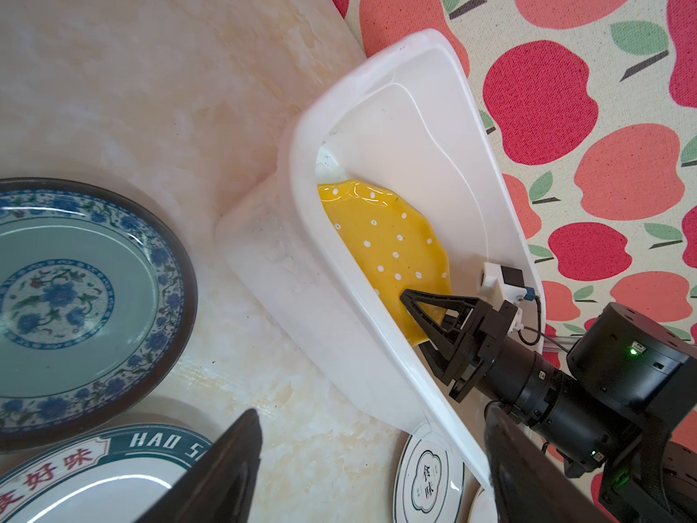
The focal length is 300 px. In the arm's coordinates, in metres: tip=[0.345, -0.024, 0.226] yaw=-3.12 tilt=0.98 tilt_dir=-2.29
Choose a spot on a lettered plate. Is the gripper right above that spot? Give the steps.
Lettered plate: at (99, 479)
Where the gripper would land: (181, 359)
Error right in the picture: about -0.041 m
Error up in the picture: about -0.066 m
Picture right, in the arm's axes = (cos(yaw), sin(yaw)) = (cos(-3.12), sin(-3.12)) = (-1.000, -0.022)
Picture up, in the arm's axes = (-sin(yaw), cos(yaw)) = (0.022, -1.000)
Move = error right * picture right + error up * picture up = -0.041 * (-1.000, -0.022) + (-0.066) * (0.022, -1.000) = (0.040, 0.067) m
New position = tip + move = (0.345, -0.024) + (0.040, 0.067) = (0.385, 0.043) m
Distance to move = sqrt(0.040^2 + 0.067^2) = 0.078 m
Lined up (within 0.02 m)? 0.078 >= 0.02, so no
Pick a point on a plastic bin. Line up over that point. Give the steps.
Plastic bin: at (390, 130)
Where the gripper would land: (181, 359)
Error right in the picture: about 0.149 m
Error up in the picture: about 0.216 m
Picture right, in the arm's axes = (cos(yaw), sin(yaw)) = (cos(-3.12), sin(-3.12)) = (-1.000, -0.022)
Picture up, in the arm's axes = (-sin(yaw), cos(yaw)) = (0.022, -1.000)
Move = error right * picture right + error up * picture up = 0.149 * (-1.000, -0.022) + 0.216 * (0.022, -1.000) = (-0.144, -0.219) m
New position = tip + move = (0.345, -0.024) + (-0.144, -0.219) = (0.201, -0.243) m
Distance to move = sqrt((-0.144)^2 + (-0.219)^2) = 0.262 m
Lined up before moving (within 0.02 m)? 0.262 >= 0.02, so no
